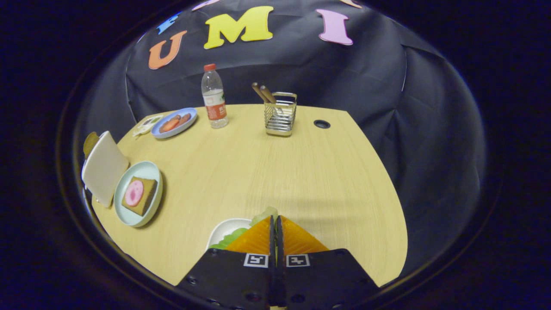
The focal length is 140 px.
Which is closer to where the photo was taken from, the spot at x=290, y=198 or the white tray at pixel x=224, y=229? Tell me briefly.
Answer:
That's the white tray at pixel x=224, y=229.
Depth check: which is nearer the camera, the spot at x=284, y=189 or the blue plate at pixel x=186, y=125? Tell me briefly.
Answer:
That would be the spot at x=284, y=189.
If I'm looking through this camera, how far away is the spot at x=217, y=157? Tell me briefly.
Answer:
It's 306 millimetres away.
